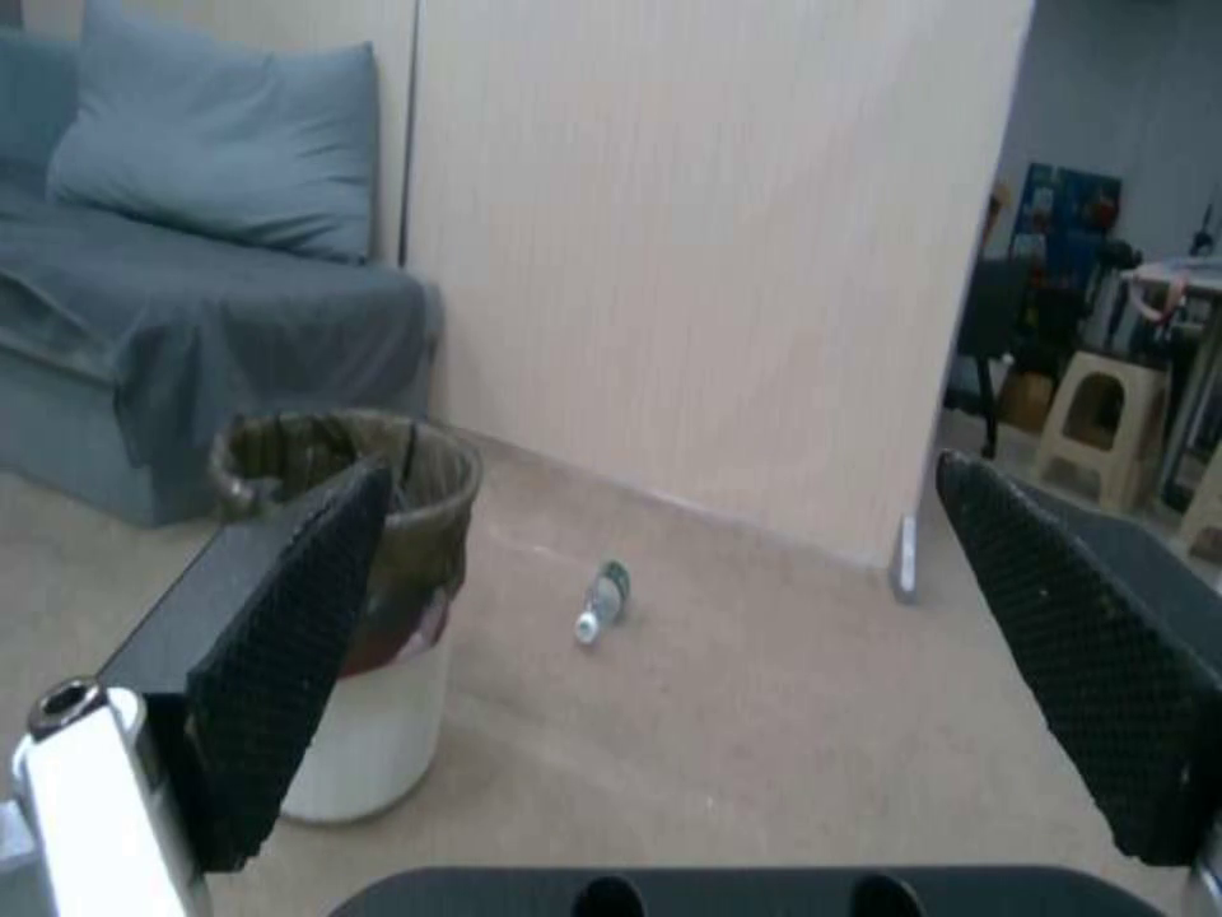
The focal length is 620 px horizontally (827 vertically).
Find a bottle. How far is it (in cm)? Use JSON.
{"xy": [609, 590], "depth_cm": 104.4}
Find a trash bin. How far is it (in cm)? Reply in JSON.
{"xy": [376, 740], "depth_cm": 60.1}
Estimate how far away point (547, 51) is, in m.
1.472
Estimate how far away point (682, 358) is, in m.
1.528
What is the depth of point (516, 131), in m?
1.540
